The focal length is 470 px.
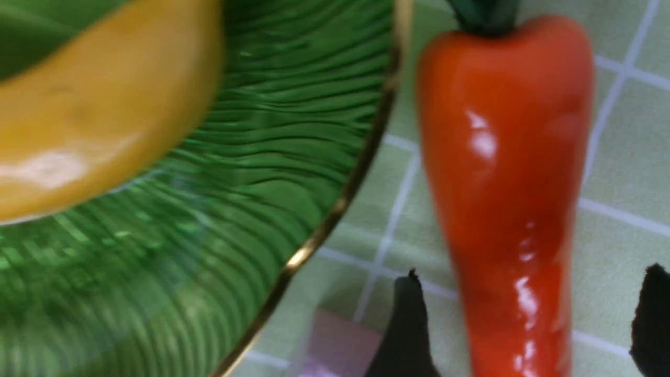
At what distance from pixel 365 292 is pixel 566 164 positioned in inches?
2.78

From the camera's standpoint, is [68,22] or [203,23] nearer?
[203,23]

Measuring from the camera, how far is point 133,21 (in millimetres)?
111

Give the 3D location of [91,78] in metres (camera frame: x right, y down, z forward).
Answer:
(-0.059, -0.027, 0.110)

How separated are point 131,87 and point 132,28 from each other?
0.013 meters

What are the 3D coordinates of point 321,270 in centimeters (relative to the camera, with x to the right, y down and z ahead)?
(-0.7, 2.4, 15.3)

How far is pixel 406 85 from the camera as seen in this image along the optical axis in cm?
14.2

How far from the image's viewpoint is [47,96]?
11.0 cm

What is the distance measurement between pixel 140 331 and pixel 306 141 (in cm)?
8.1

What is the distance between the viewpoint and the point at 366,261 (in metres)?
0.151

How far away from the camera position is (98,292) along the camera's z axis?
0.150 metres

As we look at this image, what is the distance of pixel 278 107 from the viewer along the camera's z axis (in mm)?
140

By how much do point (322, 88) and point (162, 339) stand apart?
9.3 cm

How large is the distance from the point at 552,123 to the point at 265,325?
103 mm

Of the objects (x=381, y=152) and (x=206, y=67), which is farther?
(x=381, y=152)

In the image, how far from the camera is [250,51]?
139mm

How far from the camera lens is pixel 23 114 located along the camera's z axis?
0.363ft

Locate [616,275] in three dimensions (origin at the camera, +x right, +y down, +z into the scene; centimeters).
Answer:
(8.5, 2.5, 14.9)

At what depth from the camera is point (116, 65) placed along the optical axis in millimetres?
111

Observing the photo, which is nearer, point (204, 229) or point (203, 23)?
point (203, 23)

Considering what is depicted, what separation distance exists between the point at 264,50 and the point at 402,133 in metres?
0.047
